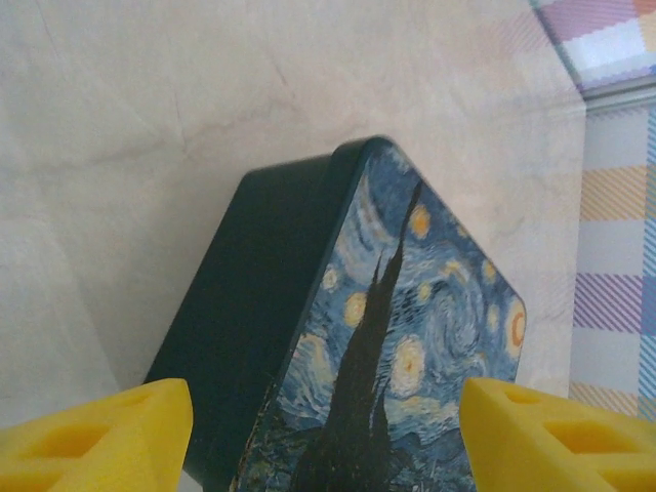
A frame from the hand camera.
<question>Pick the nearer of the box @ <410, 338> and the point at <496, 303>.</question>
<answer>the box @ <410, 338></answer>
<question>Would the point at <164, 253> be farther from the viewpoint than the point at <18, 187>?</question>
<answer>yes</answer>
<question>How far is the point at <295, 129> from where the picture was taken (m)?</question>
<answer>0.212 m</answer>
